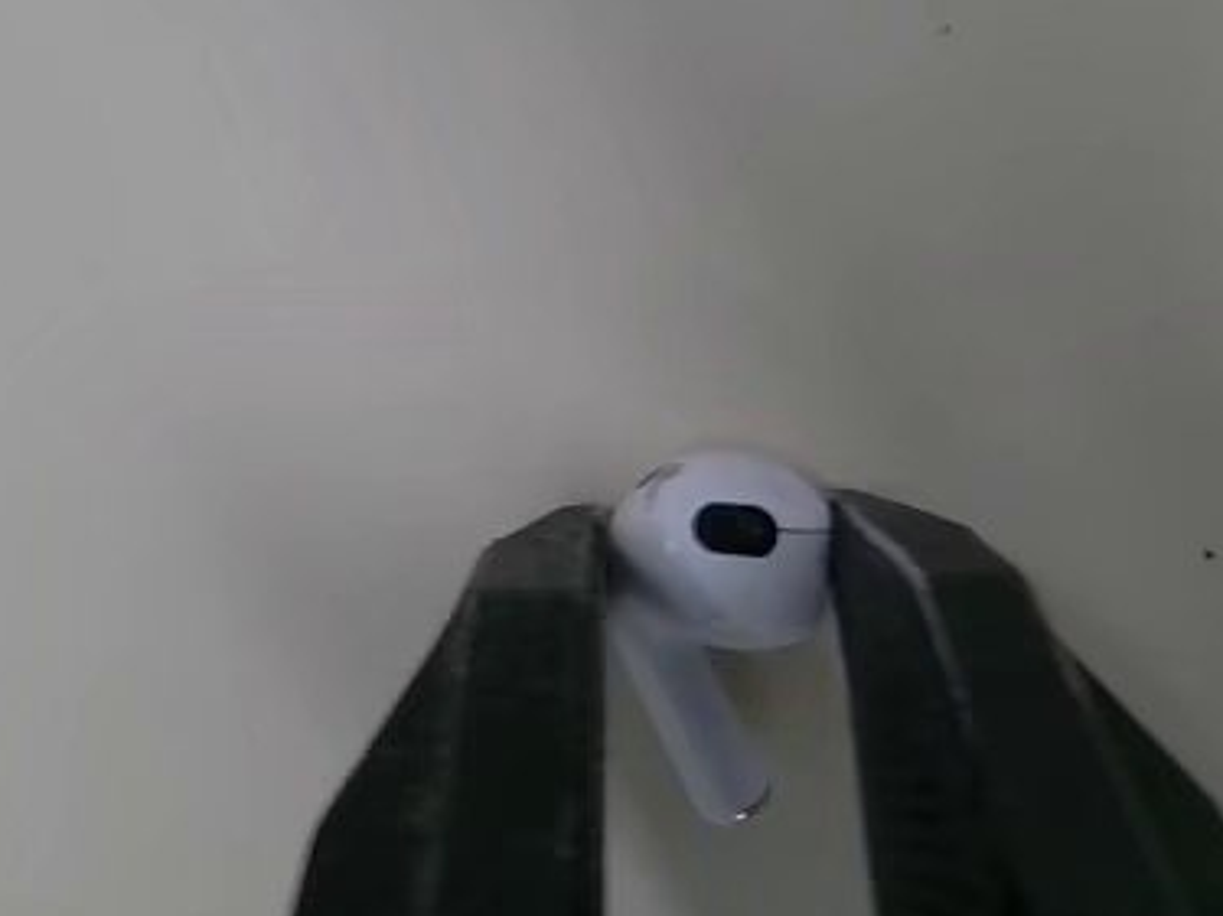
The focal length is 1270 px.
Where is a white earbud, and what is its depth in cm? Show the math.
Pixel: (712, 523)
Edges: (697, 805), (727, 451)
Apparent size = sqrt((727 - 697)^2 + (805 - 451)^2) = 355 px
Actual size ≈ 2.8 cm
Distance from the camera = focal length * actual size / apparent size = 1270 * 2.8 / 355 = 10.0 cm
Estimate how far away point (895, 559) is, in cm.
8.3
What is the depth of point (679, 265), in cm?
10.2
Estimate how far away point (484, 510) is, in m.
0.106
